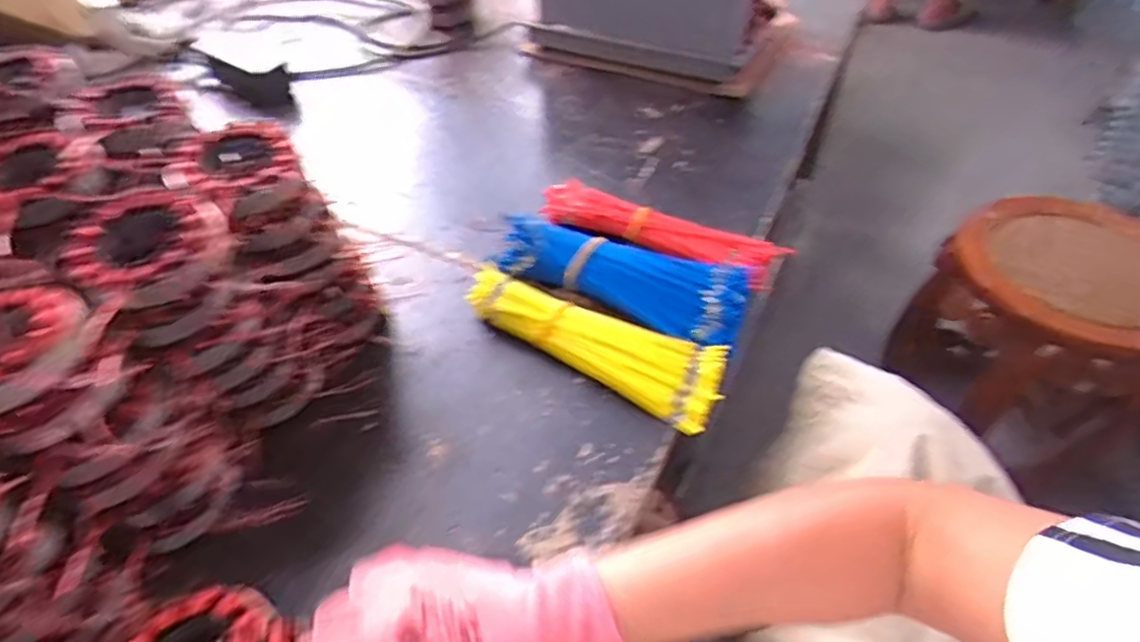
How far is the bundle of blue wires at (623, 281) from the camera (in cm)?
63.3
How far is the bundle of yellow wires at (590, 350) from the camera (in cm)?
58.4
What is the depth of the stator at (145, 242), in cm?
43.7
